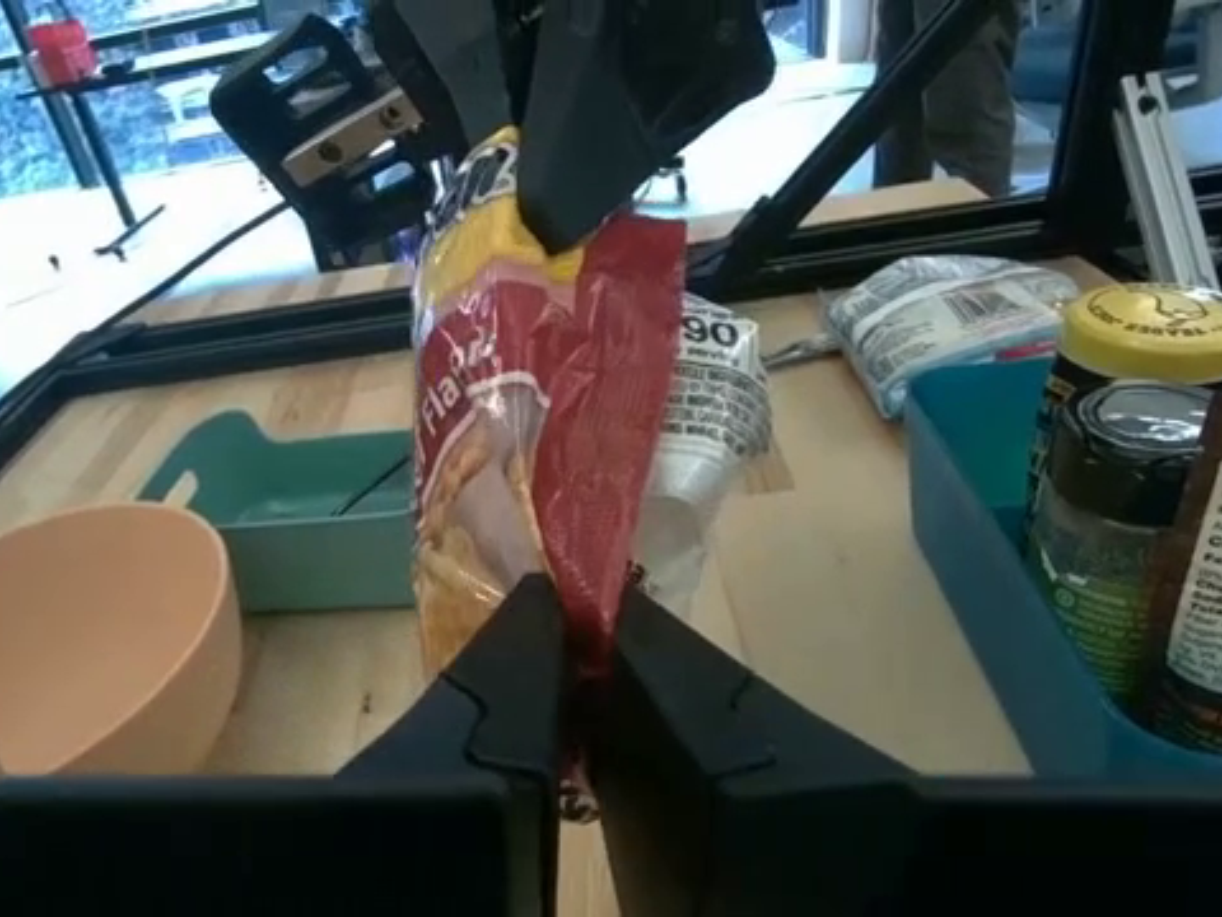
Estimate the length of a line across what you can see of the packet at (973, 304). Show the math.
Real size ~ 10.7 cm
Endpoints: (850, 359), (1051, 270)
Apparent size = sqrt((1051 - 850)**2 + (359 - 270)**2) = 220 px
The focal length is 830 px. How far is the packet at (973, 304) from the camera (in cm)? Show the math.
Distance = focal length * real size / apparent size = 830 * 10.7 / 220 = 40.4 cm
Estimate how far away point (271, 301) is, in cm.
72.6
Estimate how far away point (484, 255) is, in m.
0.126
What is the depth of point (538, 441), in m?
0.107
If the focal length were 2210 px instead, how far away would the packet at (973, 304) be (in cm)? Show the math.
Distance = focal length * real size / apparent size = 2210 * 10.7 / 220 = 107.5 cm
